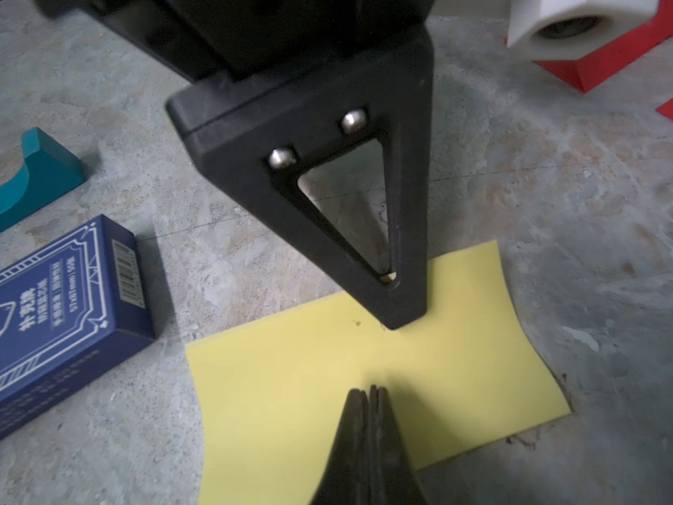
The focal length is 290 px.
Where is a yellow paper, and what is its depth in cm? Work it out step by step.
Position in the image: (465, 376)
Endpoints: (205, 440), (521, 330)
Apparent size = √((521 - 205)² + (440 - 330)²) = 335 px
True size ≈ 11.5 cm
Distance from the camera = focal length · true size / apparent size = 290 · 11.5 / 335 = 10.0 cm
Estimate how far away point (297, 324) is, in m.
0.11
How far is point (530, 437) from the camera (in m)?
0.09
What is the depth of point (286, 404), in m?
0.10
